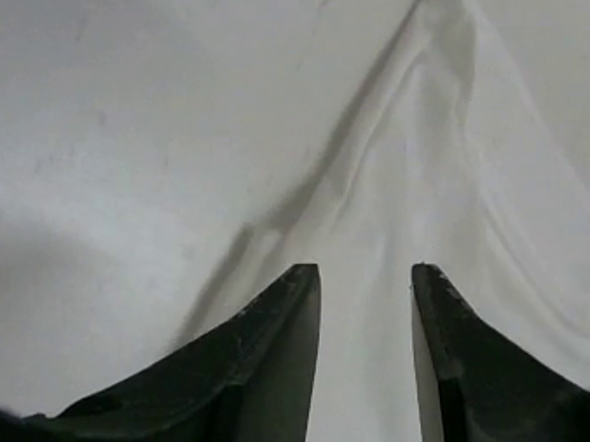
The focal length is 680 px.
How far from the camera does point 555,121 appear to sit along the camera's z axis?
0.363m

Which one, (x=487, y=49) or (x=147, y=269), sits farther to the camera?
(x=487, y=49)

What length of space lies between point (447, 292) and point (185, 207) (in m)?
0.126

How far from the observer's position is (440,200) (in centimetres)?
30.5

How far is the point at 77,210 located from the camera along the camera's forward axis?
207 mm

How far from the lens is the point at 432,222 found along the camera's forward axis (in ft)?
0.989

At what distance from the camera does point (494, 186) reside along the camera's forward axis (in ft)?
1.081

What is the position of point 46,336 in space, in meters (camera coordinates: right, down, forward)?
(-0.069, 0.032, 0.203)

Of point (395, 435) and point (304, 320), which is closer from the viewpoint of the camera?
point (304, 320)

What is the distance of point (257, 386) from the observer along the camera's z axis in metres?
0.087

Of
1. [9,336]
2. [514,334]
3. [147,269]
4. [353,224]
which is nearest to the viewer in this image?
[9,336]

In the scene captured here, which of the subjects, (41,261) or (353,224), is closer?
(41,261)

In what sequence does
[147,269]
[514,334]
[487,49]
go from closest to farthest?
1. [147,269]
2. [487,49]
3. [514,334]

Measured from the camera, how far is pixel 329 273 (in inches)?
10.45

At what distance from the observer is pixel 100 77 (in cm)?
20.9

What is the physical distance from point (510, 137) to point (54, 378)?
0.238 meters

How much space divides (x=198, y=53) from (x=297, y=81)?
4.1 centimetres

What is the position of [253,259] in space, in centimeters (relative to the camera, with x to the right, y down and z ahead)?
(-1.4, 1.3, 24.4)

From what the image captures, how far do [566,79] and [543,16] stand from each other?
40 millimetres

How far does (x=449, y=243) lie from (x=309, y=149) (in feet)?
0.299

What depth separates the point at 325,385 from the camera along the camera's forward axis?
0.873 feet

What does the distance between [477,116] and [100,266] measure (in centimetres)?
19.2

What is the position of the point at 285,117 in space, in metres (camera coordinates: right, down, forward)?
(-0.003, -0.038, 0.250)
